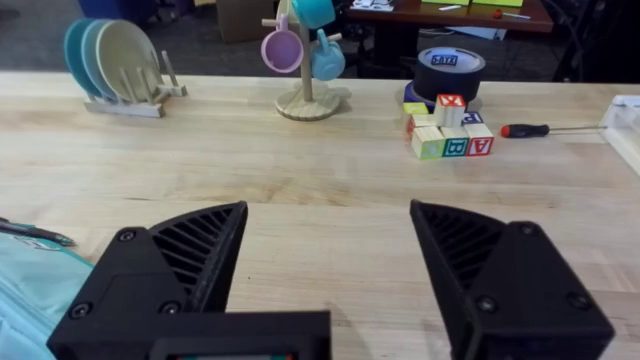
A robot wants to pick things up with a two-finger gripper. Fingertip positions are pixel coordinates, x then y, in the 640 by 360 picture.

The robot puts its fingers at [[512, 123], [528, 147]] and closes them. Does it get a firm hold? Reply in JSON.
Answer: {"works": true}

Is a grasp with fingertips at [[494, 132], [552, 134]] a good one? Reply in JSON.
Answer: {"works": true}

